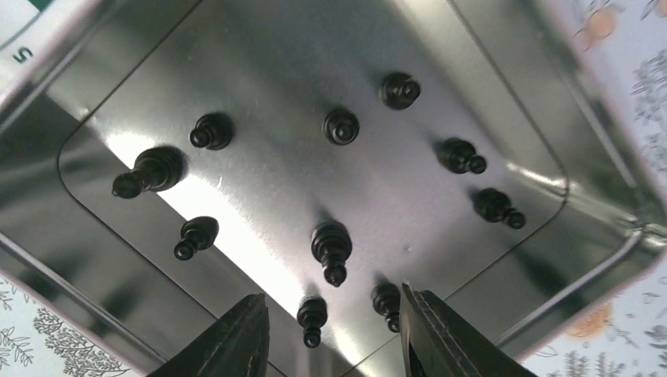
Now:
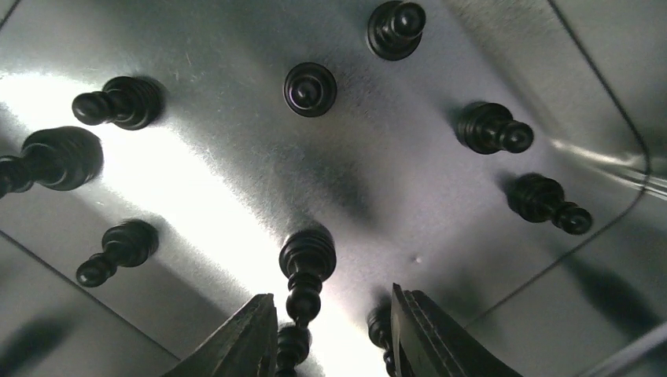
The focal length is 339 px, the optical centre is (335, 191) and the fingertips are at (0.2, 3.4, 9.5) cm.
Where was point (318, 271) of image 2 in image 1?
[343, 251]
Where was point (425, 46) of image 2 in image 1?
[419, 100]
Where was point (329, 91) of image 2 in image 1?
[356, 130]
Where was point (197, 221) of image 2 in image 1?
[251, 216]
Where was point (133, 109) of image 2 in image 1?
[219, 136]
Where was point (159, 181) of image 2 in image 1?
[226, 187]
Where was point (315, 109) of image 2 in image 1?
[347, 142]
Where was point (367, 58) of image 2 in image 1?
[380, 107]
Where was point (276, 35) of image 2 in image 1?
[319, 90]
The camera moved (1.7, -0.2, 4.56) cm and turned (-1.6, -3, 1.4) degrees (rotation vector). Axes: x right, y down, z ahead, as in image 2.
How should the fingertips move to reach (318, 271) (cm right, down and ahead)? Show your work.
Same point in image 1: (343, 251)
Lens distortion: small
Corrected for the turn = (343, 251) rotated by (1.6, 3, -1.4) degrees = (362, 241)
Disparity in x = 362 - 318 = 44 px
Pixels from centre = 362 - 335 = 27 px
Depth = (focal length * move right - pixels from centre * move ahead) / disparity = (339 * 1.7 - 27 * 4.56) / 44 = (576.3 - 123.12) / 44 = 453.18 / 44 = 10.3 cm
Right of the camera = (x - centre x) * depth / focal length = (318 - 335) * 10.3 / 339 = -0.5 cm
Down from the camera = (y - centre y) * depth / focal length = (271 - 191) * 10.3 / 339 = 2.4 cm
Offset = (right, down, depth) - fingertips = (-0.5, 2.4, 10.3) - (0.2, 3.4, 9.5) = (-0.7, -1.0, 0.8) cm
Between the fingers? maybe
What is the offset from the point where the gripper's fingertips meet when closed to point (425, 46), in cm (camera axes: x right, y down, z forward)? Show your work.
Same point in image 1: (419, 100)
Lens distortion: small
Corrected for the turn = (419, 100) rotated by (1.6, 3, -1.4) degrees = (436, 86)
Disparity in y = 86 - 46 = 40 px
Pixels from centre = 86 - 191 = -105 px
Depth = (focal length * move down - pixels from centre * move ahead) / disparity = (339 * (-0.2) - (-105) * 4.56) / 40 = (-67.8 - (-478.8)) / 40 = 411 / 40 = 10.3 cm
Right of the camera = (x - centre x) * depth / focal length = (425 - 335) * 10.3 / 339 = 2.7 cm
Down from the camera = (y - centre y) * depth / focal length = (46 - 191) * 10.3 / 339 = -4.4 cm
Offset = (right, down, depth) - fingertips = (2.7, -4.4, 10.3) - (0.2, 3.4, 9.5) = (2.5, -7.8, 0.8) cm
Between the fingers? no
